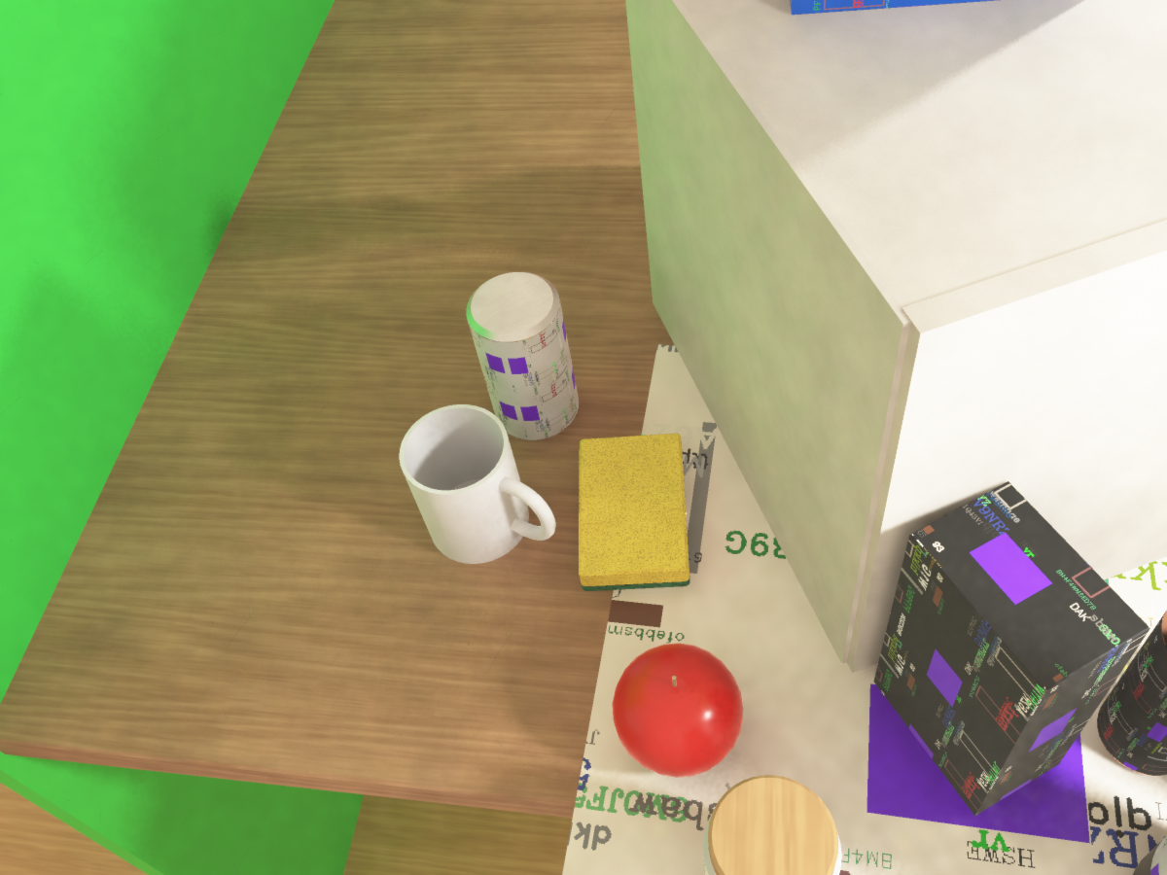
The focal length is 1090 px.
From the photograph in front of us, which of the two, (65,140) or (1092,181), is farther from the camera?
(65,140)

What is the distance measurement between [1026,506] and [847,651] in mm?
181

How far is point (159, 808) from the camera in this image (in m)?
0.96

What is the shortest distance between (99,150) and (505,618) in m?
0.47

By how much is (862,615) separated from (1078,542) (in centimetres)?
14.1

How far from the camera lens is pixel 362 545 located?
0.80 metres

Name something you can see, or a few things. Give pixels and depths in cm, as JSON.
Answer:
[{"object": "can", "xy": [524, 354], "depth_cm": 75.2}, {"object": "sponge", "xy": [632, 513], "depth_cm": 75.8}]

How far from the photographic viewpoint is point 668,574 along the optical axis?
0.73m

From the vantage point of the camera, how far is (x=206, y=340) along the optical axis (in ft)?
3.08

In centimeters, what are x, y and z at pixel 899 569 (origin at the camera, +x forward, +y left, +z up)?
(60.1, -17.4, -7.3)

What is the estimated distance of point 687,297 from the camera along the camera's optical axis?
783 mm

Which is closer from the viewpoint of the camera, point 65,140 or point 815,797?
point 815,797

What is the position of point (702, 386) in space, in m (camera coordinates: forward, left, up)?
(0.828, -0.090, 0.039)

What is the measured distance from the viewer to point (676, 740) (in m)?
0.62

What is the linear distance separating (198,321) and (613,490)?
426 millimetres

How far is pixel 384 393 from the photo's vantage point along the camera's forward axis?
2.894ft

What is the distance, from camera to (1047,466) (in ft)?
1.85
